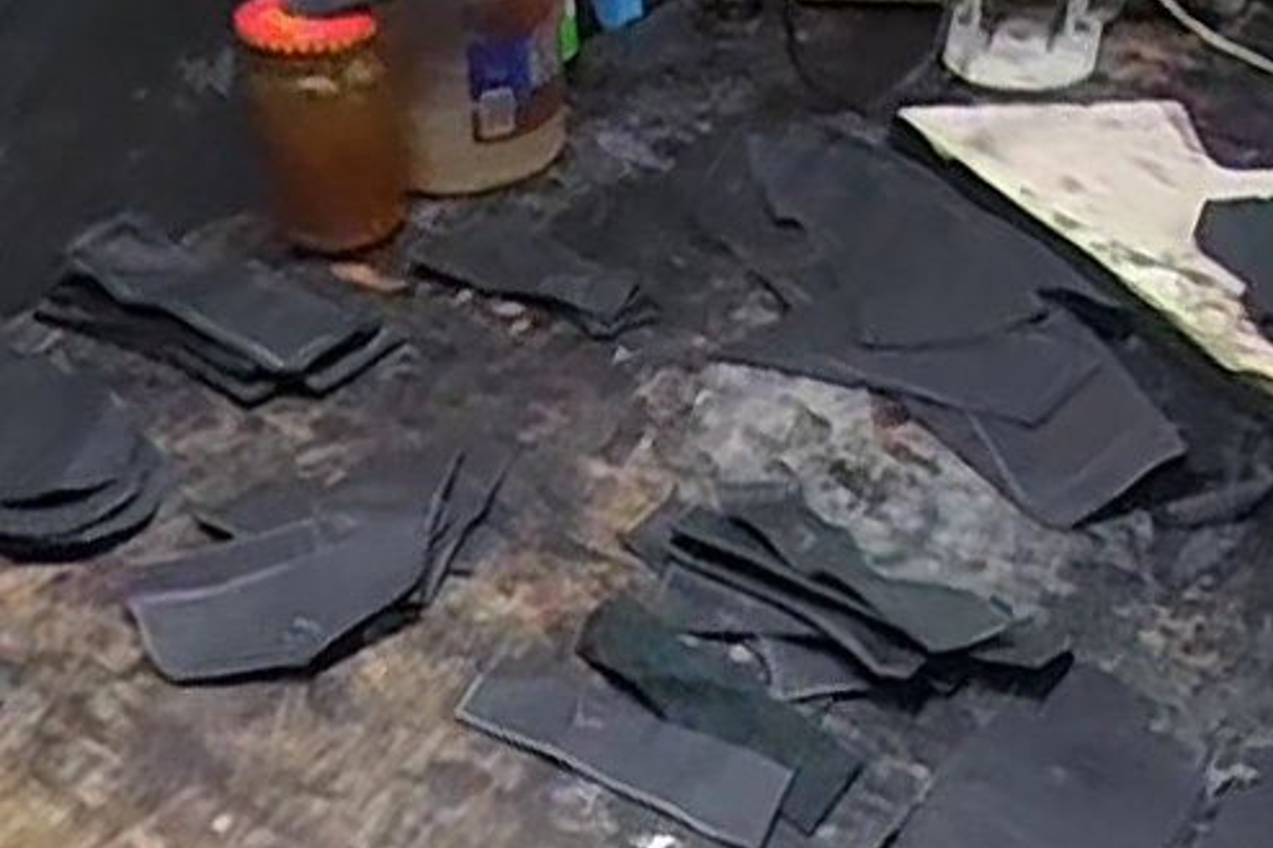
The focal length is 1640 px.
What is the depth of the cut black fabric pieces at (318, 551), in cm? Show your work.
Edges: (123, 594), (492, 501)
Actual size ~ 13.0 cm
Size in the image = sqrt((492 - 123)**2 + (594 - 501)**2) = 381 px
Depth = focal length * actual size / size in the image = 1640 * 13.0 / 381 = 56.0 cm
